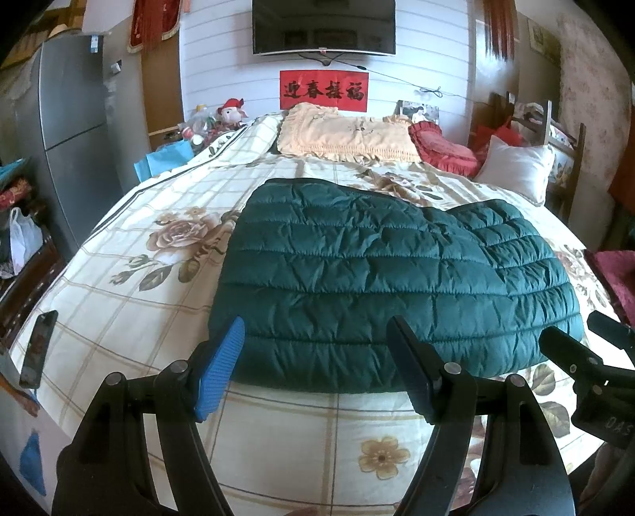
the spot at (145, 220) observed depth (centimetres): 49
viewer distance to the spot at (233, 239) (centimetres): 26
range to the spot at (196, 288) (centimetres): 32
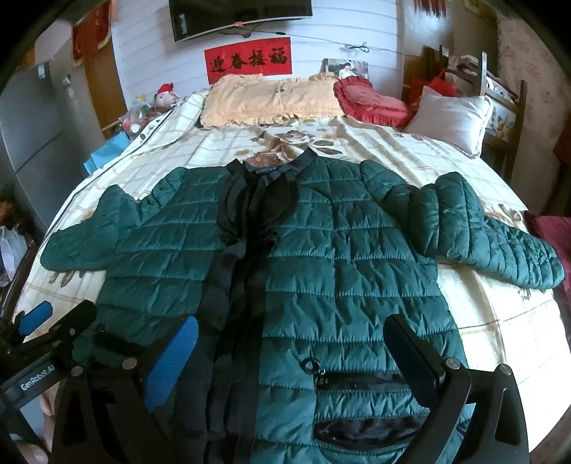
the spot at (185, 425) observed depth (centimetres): 12
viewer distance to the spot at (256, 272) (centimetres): 23
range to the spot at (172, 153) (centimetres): 58
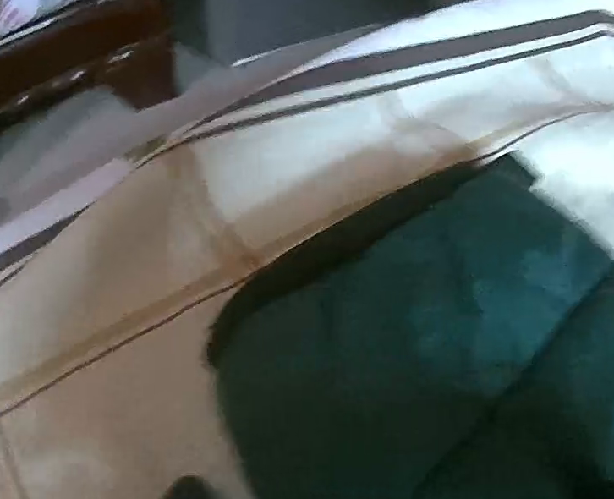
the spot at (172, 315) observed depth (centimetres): 15
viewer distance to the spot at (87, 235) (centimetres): 16
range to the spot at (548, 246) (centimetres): 12
